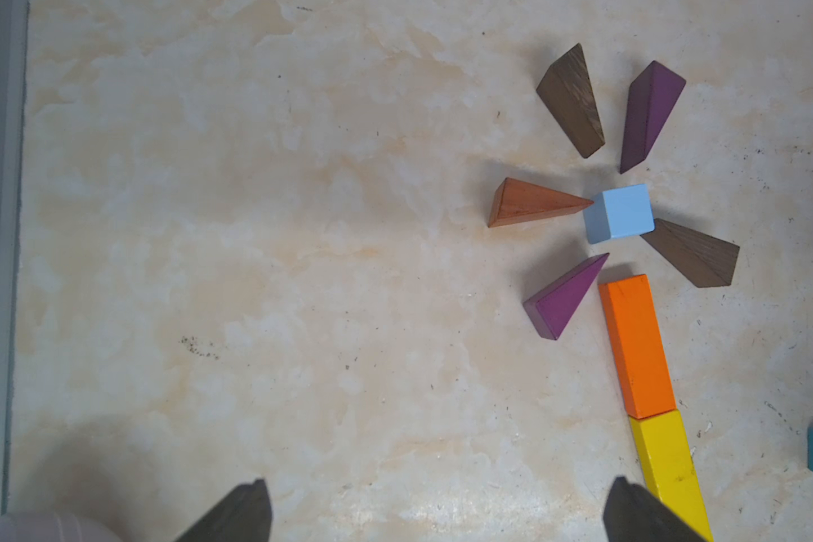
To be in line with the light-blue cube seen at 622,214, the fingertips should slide 4.9 in to the right.
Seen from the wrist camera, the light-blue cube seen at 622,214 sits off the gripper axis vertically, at 0.6 in up.
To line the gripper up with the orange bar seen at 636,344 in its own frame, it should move 5.5 in to the right and 2.4 in down.
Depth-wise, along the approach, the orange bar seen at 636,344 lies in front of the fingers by 5.8 in.
